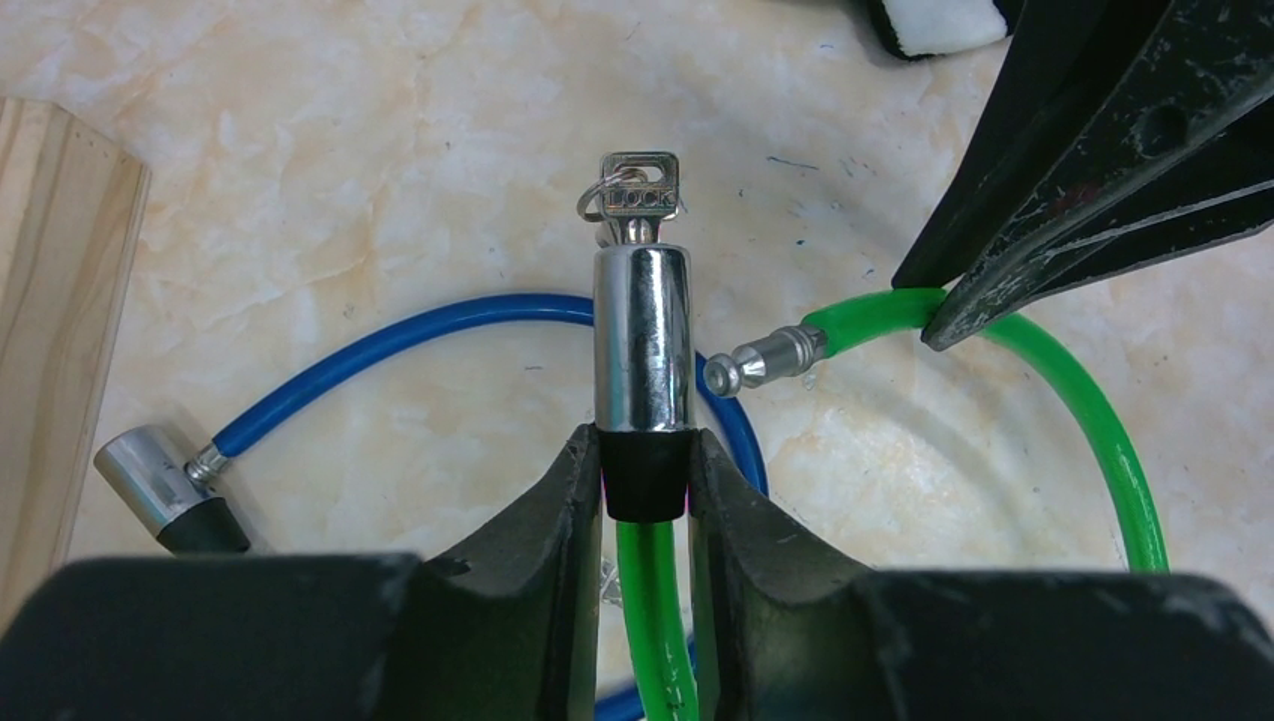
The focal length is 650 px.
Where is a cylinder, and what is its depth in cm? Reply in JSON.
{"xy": [643, 349], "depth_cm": 13.3}
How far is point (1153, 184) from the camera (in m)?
0.14
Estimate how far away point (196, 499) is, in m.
0.24
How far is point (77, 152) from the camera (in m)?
0.24
